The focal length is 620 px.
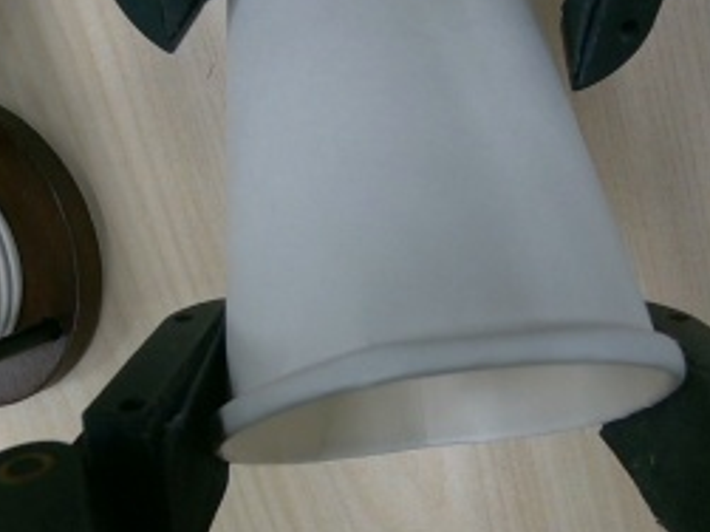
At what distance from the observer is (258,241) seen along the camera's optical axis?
0.225ft

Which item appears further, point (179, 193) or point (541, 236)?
point (179, 193)

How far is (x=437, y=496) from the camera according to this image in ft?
0.601

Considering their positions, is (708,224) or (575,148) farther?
(708,224)

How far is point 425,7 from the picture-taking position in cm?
7.3

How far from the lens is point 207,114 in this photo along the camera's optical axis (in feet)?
0.591

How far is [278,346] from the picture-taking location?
2.44 inches

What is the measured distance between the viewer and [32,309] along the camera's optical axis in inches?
7.78

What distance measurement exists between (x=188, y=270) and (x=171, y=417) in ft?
0.428

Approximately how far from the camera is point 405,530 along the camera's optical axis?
0.619 feet

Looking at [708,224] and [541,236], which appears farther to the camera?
[708,224]

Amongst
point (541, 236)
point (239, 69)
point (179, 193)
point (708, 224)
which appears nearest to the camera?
point (541, 236)

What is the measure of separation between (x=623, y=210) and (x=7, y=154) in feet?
0.581

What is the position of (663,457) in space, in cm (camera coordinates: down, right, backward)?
(2.5, 4.0, -7.7)

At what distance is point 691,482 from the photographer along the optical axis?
2.79 inches

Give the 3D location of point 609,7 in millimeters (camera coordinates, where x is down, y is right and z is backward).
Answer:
(-36, 35, -85)

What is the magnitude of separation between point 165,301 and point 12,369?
0.059 metres

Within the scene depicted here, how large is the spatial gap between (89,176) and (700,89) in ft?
0.565

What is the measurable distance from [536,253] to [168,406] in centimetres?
4.2

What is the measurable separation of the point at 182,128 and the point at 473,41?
129mm

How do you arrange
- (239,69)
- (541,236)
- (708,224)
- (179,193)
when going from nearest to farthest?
(541,236) < (239,69) < (708,224) < (179,193)

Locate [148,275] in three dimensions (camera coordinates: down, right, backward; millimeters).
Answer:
(3, -65, -197)

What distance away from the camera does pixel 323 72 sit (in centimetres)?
7.1
